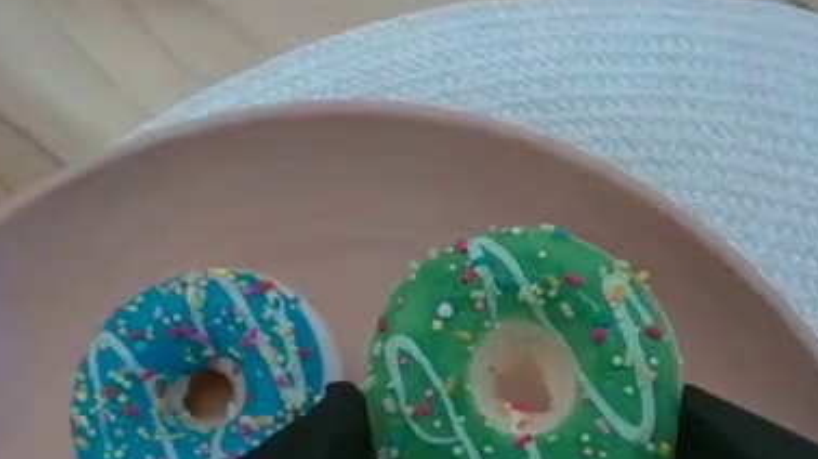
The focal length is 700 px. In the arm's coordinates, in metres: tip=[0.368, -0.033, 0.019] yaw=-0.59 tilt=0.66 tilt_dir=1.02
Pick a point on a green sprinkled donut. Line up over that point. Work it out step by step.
Green sprinkled donut: at (520, 384)
Spot straight below the gripper: (513, 412)
Gap right in the image ≈ 0.001 m
Gap up in the image ≈ 0.003 m
Image right, in the arm's axes = (cos(yaw), sin(yaw)) = (cos(-0.59), sin(-0.59)) = (0.831, -0.556)
Image up, in the arm's axes = (-sin(yaw), cos(yaw)) = (0.556, 0.831)
Move = gap right × image right + gap up × image up = 0.001 × (0.831, -0.556) + 0.003 × (0.556, 0.831) = (0.002, 0.002) m
Goal = tip + move = (0.368, -0.033) + (0.002, 0.002) = (0.370, -0.031) m
Length of the move = √(0.002² + 0.002²) = 0.003 m
Already lined up (within 0.02 m)? 0.003 < 0.02, so yes
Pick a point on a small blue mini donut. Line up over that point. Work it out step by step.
Small blue mini donut: at (202, 392)
Spot straight below the gripper: (513, 412)
Gap right in the image ≈ -0.053 m
Gap up in the image ≈ 0.005 m
Image right, in the arm's axes = (cos(yaw), sin(yaw)) = (cos(-0.59), sin(-0.59)) = (0.831, -0.556)
Image up, in the arm's axes = (-sin(yaw), cos(yaw)) = (0.556, 0.831)
Move = gap right × image right + gap up × image up = -0.053 × (0.831, -0.556) + 0.005 × (0.556, 0.831) = (-0.041, 0.034) m
Goal = tip + move = (0.368, -0.033) + (-0.041, 0.034) = (0.327, 0.001) m
Length of the move = √((-0.041)² + 0.034²) = 0.053 m
Already lined up (within 0.02 m)? 0.053 ≥ 0.02, so no
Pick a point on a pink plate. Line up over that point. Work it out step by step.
Pink plate: at (20, 308)
Spot straight below the gripper: (513, 412)
Gap right in the image ≈ -0.092 m
Gap up in the image ≈ 0.022 m
Image right, in the arm's axes = (cos(yaw), sin(yaw)) = (cos(-0.59), sin(-0.59)) = (0.831, -0.556)
Image up, in the arm's axes = (-sin(yaw), cos(yaw)) = (0.556, 0.831)
Move = gap right × image right + gap up × image up = -0.092 × (0.831, -0.556) + 0.022 × (0.556, 0.831) = (-0.064, 0.069) m
Goal = tip + move = (0.368, -0.033) + (-0.064, 0.069) = (0.304, 0.036) m
Length of the move = √((-0.064)² + 0.069²) = 0.094 m
Already lined up (within 0.02 m)? 0.094 ≥ 0.02, so no
